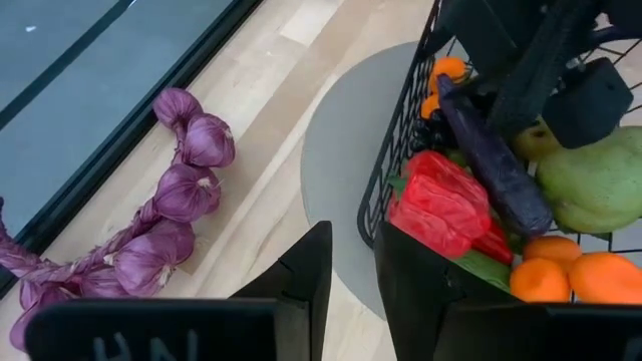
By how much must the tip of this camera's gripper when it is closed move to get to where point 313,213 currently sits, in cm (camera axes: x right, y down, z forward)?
(-2.1, 1.2, 23.9)

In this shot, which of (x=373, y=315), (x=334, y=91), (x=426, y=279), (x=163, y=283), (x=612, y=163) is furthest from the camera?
(x=334, y=91)

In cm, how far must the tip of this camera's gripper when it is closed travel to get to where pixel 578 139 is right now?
17.7

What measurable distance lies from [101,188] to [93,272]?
0.404ft

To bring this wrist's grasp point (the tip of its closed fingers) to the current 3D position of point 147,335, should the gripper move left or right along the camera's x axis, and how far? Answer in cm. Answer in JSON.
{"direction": "left", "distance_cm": 2.9}

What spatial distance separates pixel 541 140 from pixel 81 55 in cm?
198.8

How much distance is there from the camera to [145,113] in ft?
1.25

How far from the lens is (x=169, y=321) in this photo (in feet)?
0.11

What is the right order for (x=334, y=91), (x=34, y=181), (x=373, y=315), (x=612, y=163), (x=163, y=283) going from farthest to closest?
(x=34, y=181) → (x=334, y=91) → (x=373, y=315) → (x=163, y=283) → (x=612, y=163)

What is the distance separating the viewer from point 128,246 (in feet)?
0.86

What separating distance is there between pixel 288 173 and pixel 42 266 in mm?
236

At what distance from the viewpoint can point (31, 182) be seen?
4.352 feet

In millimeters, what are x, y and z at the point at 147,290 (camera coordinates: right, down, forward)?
(-137, 83, 251)

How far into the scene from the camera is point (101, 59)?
156.6 cm

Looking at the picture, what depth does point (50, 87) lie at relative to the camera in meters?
1.50

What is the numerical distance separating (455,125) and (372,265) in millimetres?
156

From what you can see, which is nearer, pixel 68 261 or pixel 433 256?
pixel 433 256

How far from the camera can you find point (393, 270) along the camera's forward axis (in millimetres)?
82

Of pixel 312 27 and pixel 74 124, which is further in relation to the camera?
pixel 74 124

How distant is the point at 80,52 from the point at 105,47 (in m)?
0.12

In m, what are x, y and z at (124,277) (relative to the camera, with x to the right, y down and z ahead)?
(-0.154, 0.073, 0.250)

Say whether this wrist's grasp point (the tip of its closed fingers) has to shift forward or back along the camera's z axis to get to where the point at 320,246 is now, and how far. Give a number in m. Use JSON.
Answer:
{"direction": "back", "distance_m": 0.025}

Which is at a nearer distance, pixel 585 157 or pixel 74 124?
pixel 585 157

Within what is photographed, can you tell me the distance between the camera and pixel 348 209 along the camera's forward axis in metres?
0.35

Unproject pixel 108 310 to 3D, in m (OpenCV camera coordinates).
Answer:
(-0.022, 0.013, 0.033)

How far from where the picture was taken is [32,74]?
153.2 centimetres

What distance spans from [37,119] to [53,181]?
0.34 m
